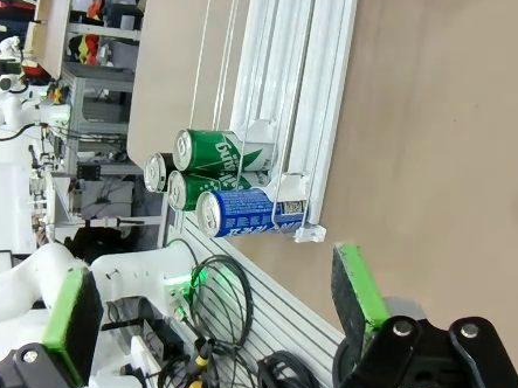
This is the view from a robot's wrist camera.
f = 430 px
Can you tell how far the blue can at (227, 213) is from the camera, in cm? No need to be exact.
45

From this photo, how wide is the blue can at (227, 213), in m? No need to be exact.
0.05

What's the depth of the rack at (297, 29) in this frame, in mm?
550

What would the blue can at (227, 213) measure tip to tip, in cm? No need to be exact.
13

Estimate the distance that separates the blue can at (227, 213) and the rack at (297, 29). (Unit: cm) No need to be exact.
26

